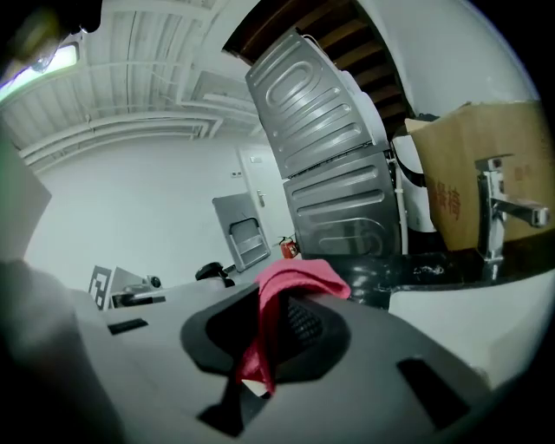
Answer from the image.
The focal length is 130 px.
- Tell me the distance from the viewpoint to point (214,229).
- 182.4 centimeters.
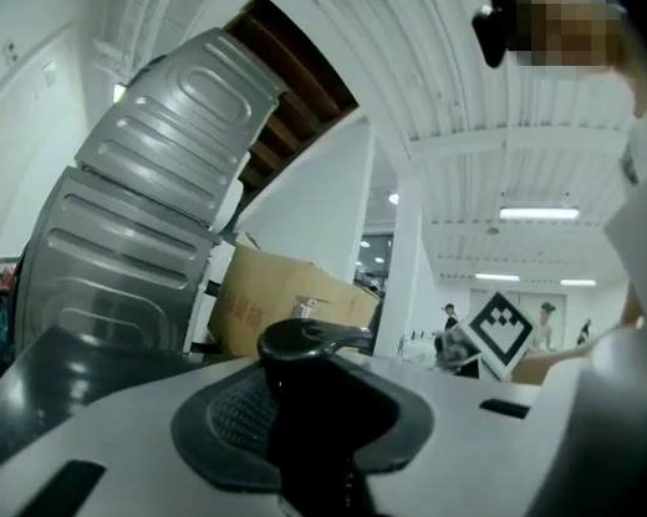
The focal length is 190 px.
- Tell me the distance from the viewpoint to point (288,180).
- 190.8 centimeters.
